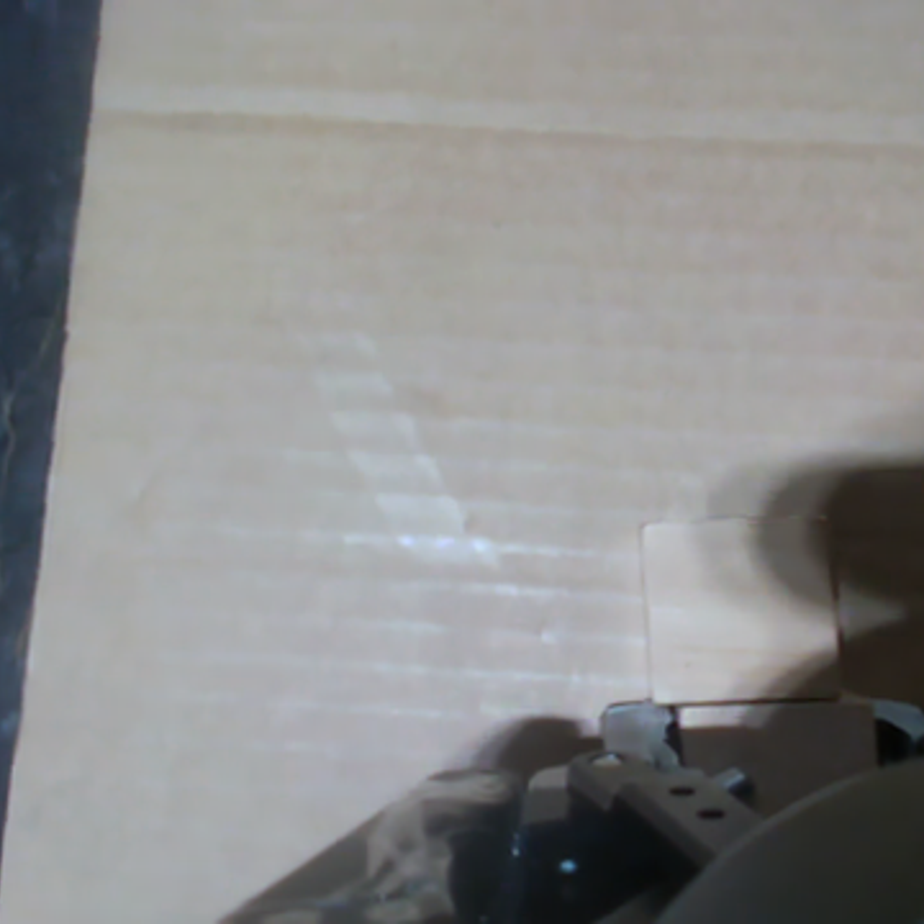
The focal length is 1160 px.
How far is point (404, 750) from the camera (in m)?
0.219
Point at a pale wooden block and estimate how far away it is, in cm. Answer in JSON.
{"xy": [743, 614], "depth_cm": 20.9}
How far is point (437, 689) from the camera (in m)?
0.220
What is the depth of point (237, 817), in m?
0.220
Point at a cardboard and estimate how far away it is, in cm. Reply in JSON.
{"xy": [545, 268], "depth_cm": 22.9}
